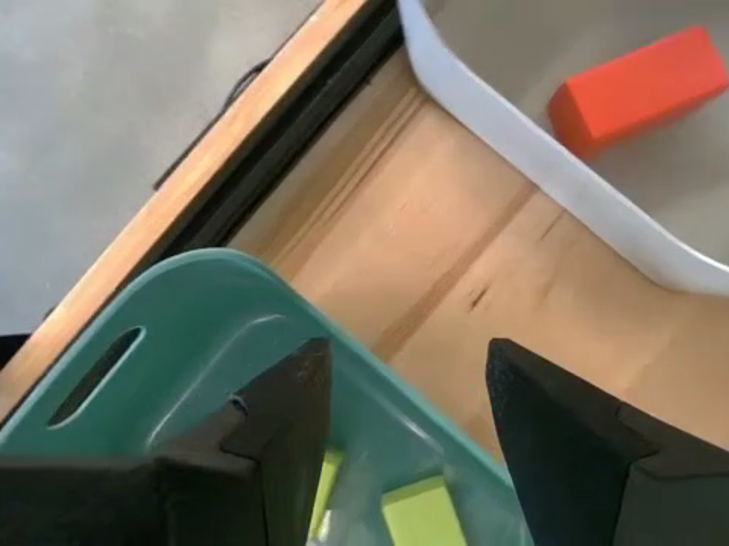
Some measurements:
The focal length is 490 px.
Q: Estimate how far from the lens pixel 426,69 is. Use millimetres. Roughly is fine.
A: 209 millimeters
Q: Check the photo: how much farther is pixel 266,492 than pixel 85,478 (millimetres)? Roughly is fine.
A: 26 millimeters
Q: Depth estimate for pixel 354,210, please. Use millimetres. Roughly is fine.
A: 233 millimeters
